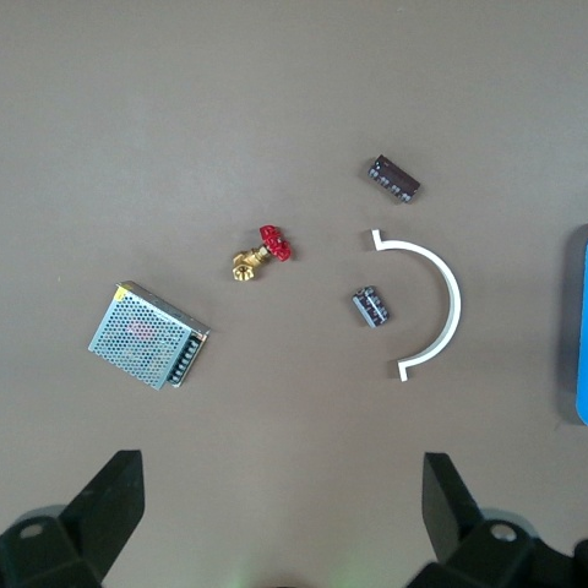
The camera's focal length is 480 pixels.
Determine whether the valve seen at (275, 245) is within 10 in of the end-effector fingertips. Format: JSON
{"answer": false}
